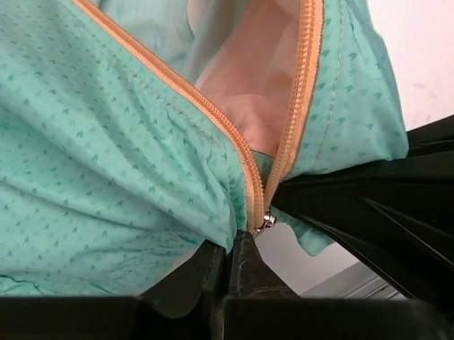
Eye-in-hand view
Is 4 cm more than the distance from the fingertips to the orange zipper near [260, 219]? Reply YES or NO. YES
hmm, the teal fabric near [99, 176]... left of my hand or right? left
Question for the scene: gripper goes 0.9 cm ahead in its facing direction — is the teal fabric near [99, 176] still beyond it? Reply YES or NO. YES
